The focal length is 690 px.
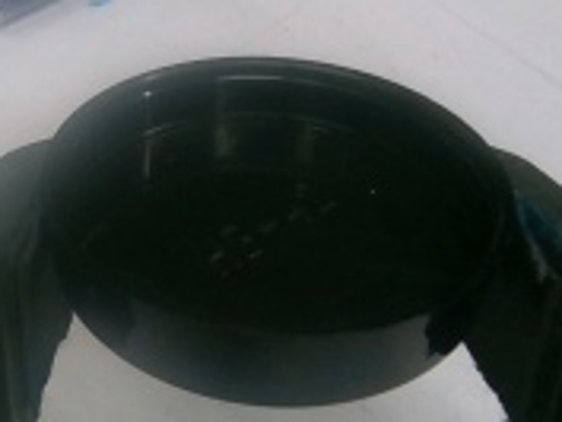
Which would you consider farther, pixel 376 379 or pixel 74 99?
pixel 74 99

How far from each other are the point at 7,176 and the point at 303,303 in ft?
0.140

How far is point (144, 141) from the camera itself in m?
0.118

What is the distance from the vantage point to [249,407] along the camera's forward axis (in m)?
0.165

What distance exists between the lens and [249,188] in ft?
0.378

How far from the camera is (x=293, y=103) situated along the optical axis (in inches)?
4.89

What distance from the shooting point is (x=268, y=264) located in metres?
0.098

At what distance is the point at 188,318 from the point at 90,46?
0.528 ft

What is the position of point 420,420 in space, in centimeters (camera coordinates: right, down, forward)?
(3.4, 5.2, 17.9)

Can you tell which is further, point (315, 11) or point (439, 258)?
point (315, 11)

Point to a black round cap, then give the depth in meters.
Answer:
(274, 220), 0.107 meters

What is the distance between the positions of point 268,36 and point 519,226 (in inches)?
6.76

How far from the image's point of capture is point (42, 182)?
8.8 centimetres

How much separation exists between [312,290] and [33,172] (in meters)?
0.041

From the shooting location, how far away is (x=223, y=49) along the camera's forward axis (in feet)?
0.766

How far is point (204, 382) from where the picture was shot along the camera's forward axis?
0.081m

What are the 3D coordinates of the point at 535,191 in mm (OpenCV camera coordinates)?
(32, -3, 92)

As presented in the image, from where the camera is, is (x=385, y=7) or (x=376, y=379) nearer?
(x=376, y=379)
